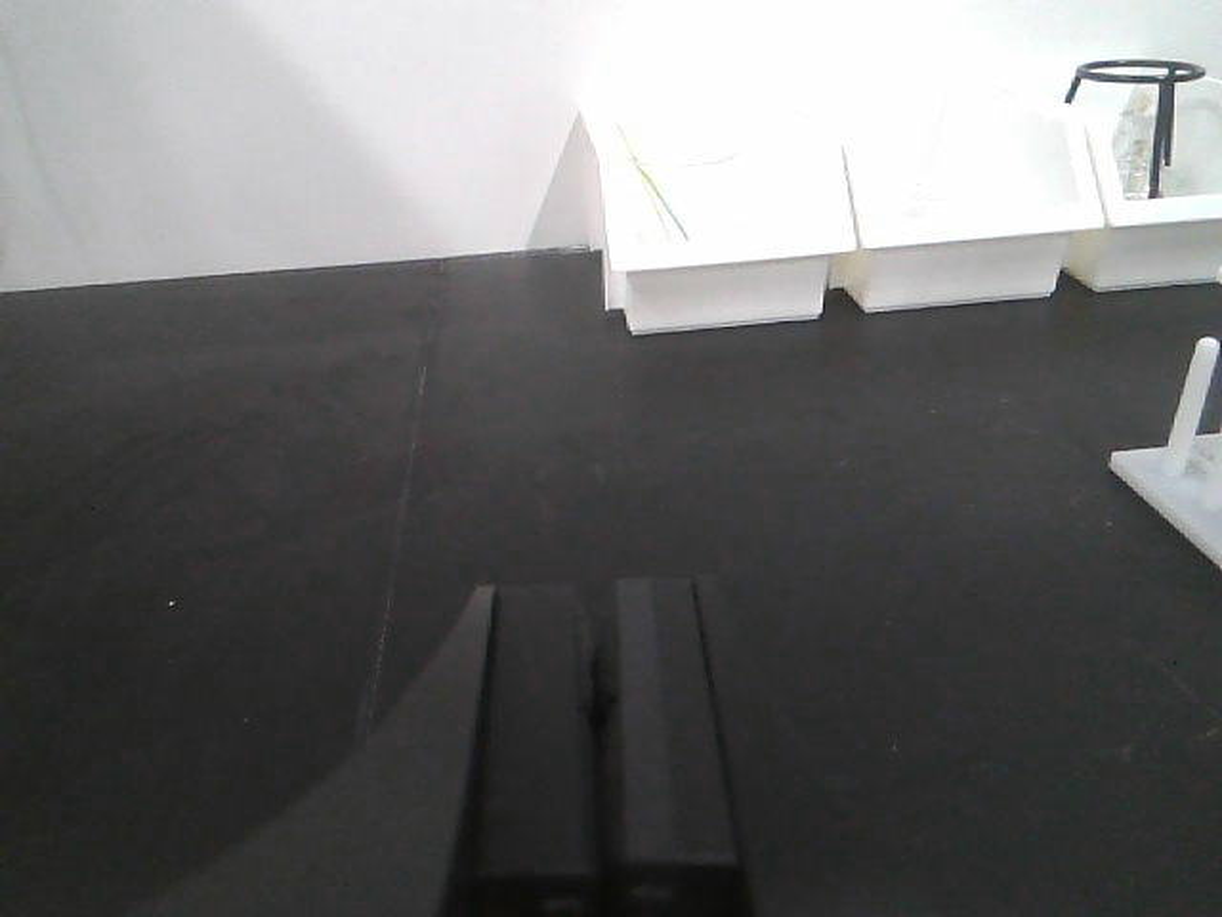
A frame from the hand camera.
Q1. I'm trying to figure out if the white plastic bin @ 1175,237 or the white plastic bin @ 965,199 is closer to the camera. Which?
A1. The white plastic bin @ 1175,237.

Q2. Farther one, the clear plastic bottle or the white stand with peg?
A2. The clear plastic bottle.

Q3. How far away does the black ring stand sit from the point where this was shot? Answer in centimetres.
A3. Approx. 63.6 centimetres.

